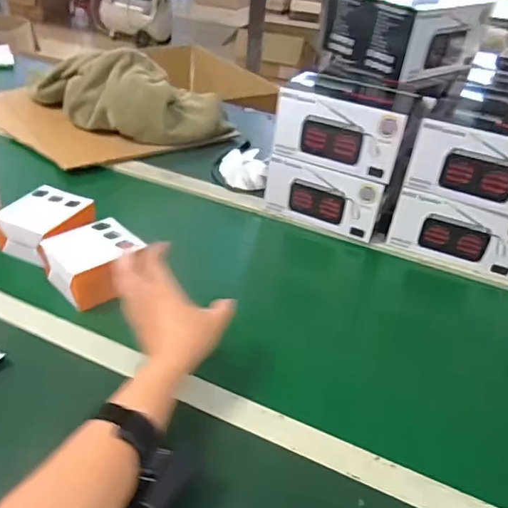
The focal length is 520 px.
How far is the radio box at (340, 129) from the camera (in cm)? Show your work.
Edges: (276, 108), (402, 144)
Physical size ≈ 21.0 cm
Size in pixels = √((402 - 276)² + (144 - 108)²) = 131 px
Depth = focal length · physical size / size in pixels = 520 · 21.0 / 131 = 83.4 cm
